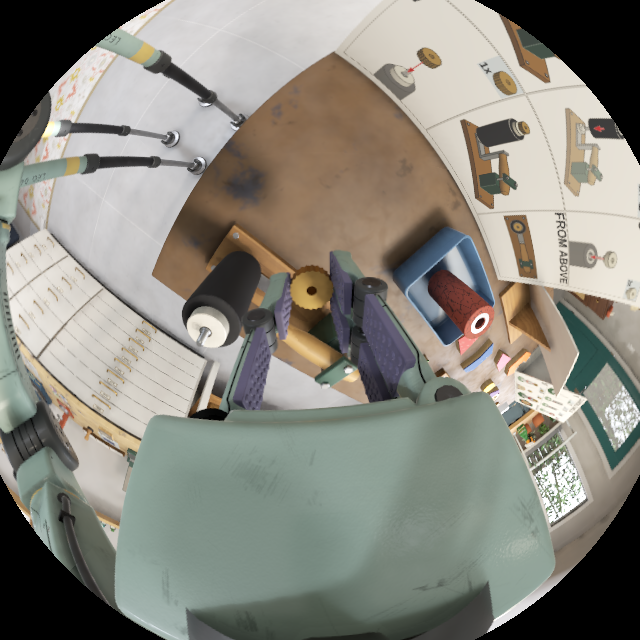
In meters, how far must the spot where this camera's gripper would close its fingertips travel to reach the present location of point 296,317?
0.165

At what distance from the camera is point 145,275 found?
1.041m

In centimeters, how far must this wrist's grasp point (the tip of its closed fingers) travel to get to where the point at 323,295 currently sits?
1.0

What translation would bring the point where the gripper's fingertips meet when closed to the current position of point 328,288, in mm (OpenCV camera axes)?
(10, -5, 4)

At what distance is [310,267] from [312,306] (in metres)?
0.026

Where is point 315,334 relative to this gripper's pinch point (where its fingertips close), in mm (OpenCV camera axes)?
(-1, 34, 154)

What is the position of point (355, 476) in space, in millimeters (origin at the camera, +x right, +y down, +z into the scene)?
(6, 25, 28)

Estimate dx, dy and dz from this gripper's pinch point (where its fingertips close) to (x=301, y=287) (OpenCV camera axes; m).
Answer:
(-0.006, -0.005, 0.002)

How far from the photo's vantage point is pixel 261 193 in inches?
8.11

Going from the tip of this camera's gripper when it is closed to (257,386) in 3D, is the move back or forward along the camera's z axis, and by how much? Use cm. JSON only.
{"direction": "back", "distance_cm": 5.6}

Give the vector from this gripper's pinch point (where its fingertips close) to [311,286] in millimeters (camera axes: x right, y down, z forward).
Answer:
(-1, -8, 17)

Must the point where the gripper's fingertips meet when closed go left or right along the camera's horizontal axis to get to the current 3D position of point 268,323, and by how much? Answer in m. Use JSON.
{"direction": "left", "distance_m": 0.018}

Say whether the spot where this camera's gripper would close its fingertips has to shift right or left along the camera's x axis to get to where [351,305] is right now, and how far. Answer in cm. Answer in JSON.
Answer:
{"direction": "right", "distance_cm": 2.1}

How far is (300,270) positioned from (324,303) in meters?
0.027

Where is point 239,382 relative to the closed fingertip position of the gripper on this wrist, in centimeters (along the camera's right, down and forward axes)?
(-2.2, 3.6, -6.4)

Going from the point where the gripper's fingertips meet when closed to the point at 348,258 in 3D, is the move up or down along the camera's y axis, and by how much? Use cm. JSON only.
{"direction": "up", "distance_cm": 2.0}

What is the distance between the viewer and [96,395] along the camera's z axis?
616 millimetres

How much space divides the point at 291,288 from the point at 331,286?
2.5 centimetres

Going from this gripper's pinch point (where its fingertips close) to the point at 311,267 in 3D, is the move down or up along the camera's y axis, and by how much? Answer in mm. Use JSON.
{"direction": "up", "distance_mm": 18}

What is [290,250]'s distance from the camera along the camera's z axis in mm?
250
